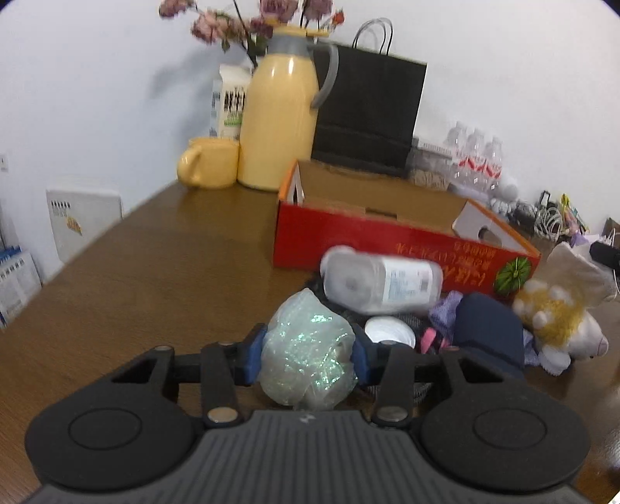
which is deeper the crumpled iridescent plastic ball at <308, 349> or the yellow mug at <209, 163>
The yellow mug is more distant.
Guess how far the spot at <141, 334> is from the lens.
18.5 centimeters, roughly.
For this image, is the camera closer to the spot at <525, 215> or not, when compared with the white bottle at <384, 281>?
No
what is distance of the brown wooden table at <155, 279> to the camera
Somewhere near 24.3 centimeters.
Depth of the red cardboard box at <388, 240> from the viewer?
26.9 centimeters.
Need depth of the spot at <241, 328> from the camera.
21.4 centimeters or so.
